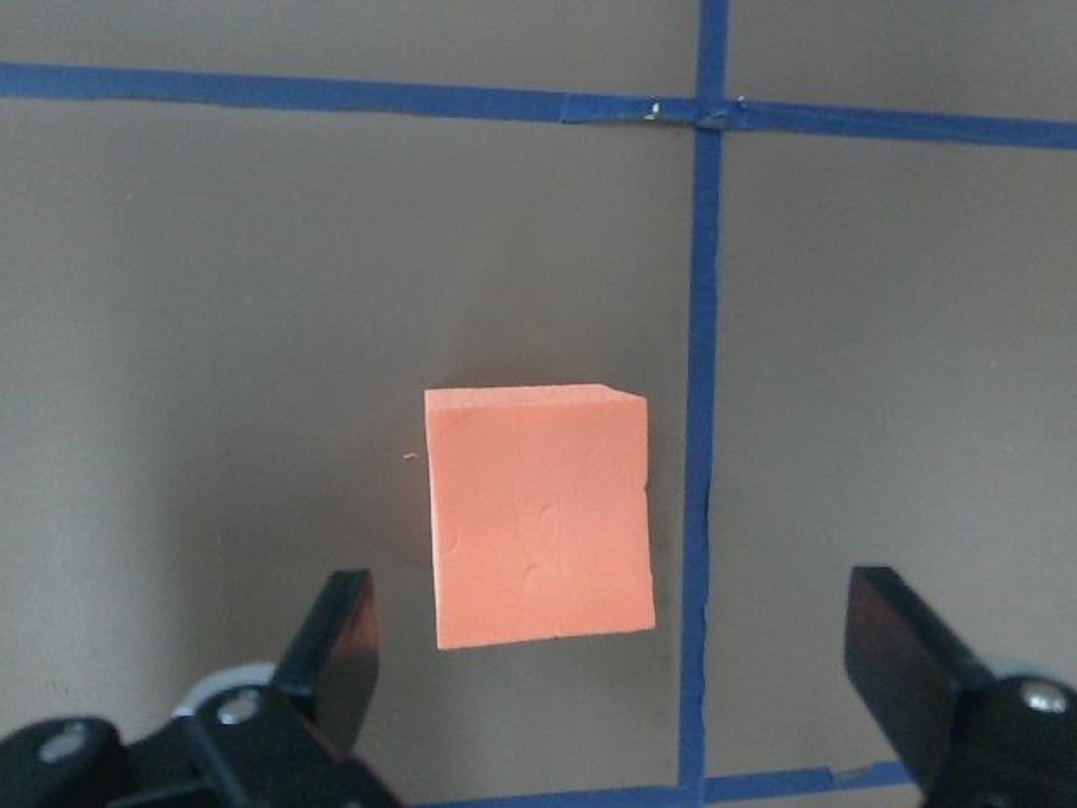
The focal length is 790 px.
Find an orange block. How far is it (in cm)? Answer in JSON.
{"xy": [535, 467], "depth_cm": 20.1}
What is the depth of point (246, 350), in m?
0.248
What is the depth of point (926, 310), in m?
0.272
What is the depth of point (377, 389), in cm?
25.3
